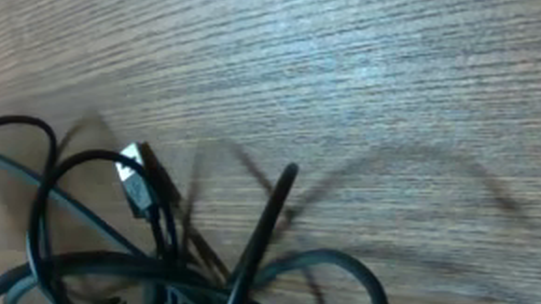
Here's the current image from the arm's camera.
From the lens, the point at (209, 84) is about 21.6 centimetres away.
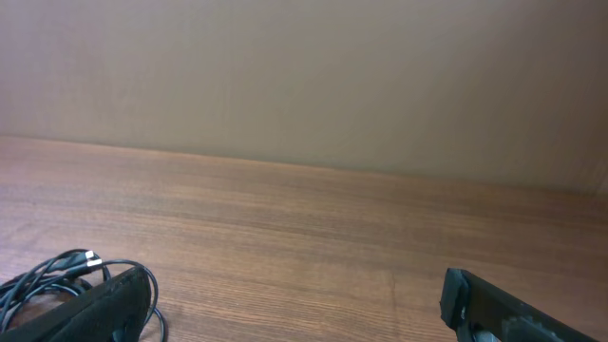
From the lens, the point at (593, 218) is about 51.4 centimetres away.
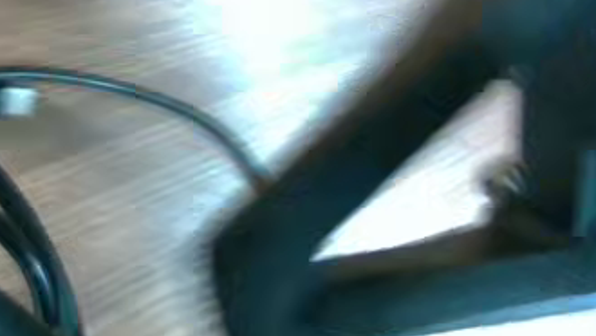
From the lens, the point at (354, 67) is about 22.5 centimetres away.
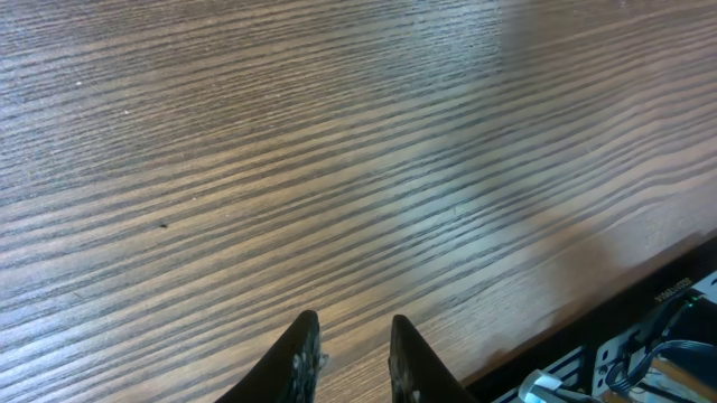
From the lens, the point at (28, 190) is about 12.2 centimetres away.
